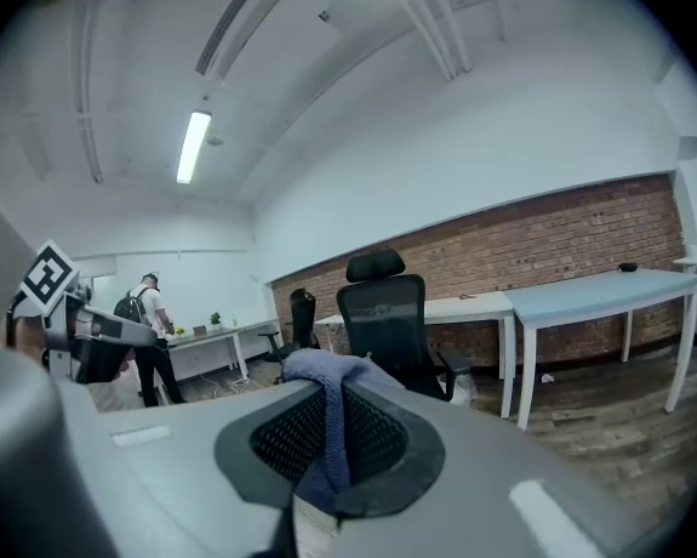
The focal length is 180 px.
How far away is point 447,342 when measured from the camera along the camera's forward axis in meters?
1.51

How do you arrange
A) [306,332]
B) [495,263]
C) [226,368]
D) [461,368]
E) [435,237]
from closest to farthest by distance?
1. [461,368]
2. [495,263]
3. [435,237]
4. [306,332]
5. [226,368]

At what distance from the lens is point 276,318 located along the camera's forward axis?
294.6 cm

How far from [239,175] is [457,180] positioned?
3006 millimetres

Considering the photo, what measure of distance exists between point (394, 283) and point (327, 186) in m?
1.62

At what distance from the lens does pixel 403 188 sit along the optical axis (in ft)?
5.11

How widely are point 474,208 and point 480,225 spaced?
0.16 meters

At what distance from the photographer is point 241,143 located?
194.1 cm

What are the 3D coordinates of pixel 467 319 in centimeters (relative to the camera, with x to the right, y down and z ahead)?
(68.5, 22.3, 94.3)

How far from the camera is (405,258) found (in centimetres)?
173.7

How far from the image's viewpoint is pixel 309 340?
1.83 meters

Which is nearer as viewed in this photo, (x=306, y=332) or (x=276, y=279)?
(x=306, y=332)

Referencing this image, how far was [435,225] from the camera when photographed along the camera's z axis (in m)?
1.52

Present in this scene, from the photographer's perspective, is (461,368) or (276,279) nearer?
(461,368)

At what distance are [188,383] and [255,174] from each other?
11.271 ft

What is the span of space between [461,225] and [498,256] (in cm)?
39.6

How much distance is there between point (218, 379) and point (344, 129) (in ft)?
12.40

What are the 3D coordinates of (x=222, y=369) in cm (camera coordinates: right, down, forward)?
(-208.6, 147.8, 243.7)

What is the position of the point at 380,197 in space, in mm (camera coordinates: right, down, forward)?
(308, -793, 1703)

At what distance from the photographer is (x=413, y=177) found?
148.6 centimetres

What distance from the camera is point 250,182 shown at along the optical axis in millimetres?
2658

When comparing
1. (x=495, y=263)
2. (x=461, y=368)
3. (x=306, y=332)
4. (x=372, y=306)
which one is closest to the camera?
(x=461, y=368)

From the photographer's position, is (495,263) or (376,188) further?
(376,188)
